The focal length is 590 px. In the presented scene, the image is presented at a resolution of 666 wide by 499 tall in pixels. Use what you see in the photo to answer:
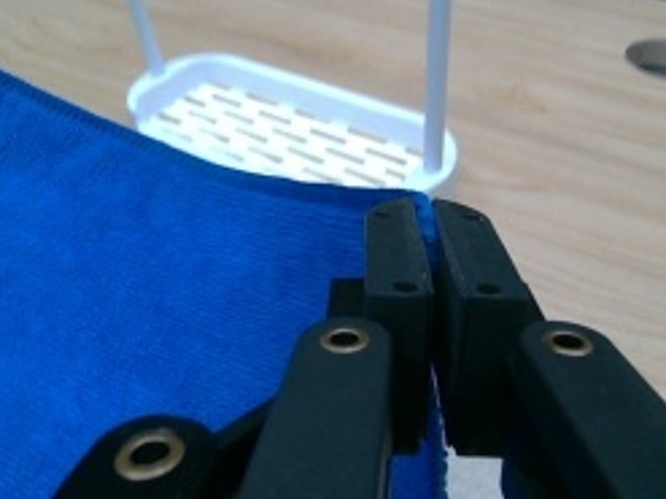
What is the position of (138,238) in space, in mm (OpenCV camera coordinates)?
(-63, -4, 195)

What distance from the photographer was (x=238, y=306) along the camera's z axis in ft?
0.580

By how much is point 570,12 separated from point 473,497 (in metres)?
0.333

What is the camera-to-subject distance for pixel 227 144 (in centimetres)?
27.3

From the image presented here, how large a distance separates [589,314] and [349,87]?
18.5 centimetres

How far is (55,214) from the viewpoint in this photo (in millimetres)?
201

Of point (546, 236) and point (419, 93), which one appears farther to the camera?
point (419, 93)

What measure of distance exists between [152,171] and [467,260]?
151 millimetres

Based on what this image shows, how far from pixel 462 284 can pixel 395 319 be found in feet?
0.034

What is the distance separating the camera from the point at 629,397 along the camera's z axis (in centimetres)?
6.1

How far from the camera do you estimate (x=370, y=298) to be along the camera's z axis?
80 mm

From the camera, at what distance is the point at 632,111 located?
0.294 m

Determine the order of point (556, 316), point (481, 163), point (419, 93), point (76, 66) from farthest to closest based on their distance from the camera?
1. point (76, 66)
2. point (419, 93)
3. point (481, 163)
4. point (556, 316)

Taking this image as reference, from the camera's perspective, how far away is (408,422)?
82 mm

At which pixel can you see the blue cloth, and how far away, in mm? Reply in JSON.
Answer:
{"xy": [47, 298], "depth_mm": 186}

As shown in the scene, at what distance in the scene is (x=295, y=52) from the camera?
1.179 ft

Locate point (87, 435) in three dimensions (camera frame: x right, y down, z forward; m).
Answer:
(-0.062, 0.047, 0.154)

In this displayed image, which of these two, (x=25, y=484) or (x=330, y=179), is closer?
(x=25, y=484)
